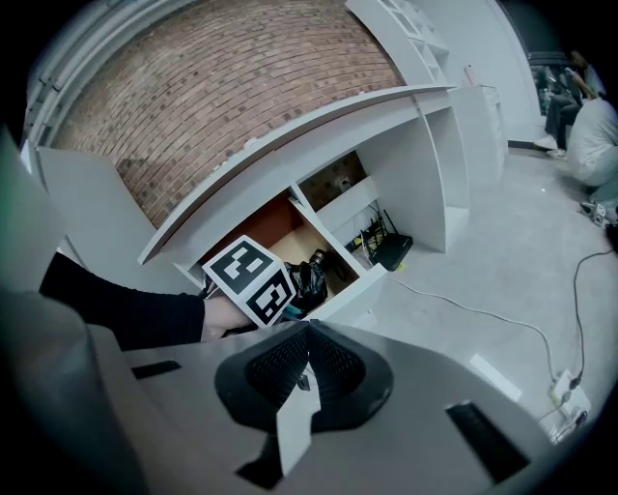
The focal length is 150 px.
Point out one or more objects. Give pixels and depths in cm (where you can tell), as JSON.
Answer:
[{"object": "drawer", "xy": [357, 276]}, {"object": "umbrella", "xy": [309, 279], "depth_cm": 27.1}]

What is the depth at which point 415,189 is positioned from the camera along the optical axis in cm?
54.2

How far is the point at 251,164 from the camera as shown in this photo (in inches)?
9.51

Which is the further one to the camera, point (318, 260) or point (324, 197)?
point (324, 197)

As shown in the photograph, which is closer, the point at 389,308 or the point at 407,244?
the point at 389,308

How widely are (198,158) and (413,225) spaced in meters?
1.202

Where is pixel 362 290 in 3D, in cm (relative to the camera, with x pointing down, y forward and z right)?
(3.7, 12.2, 4.7)

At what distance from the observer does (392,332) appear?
0.509m

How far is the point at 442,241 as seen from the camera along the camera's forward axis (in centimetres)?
56.2

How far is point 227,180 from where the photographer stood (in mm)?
228

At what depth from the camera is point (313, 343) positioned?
94mm

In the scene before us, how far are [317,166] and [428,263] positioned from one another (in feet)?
2.332

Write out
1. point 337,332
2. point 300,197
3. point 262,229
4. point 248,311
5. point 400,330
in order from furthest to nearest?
point 400,330
point 262,229
point 300,197
point 248,311
point 337,332

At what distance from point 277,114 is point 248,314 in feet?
3.111

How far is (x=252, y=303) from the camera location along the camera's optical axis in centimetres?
13.6

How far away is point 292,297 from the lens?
187 millimetres

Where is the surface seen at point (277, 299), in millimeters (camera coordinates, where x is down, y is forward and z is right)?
(60, 164, -37)

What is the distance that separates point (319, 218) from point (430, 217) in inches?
21.60
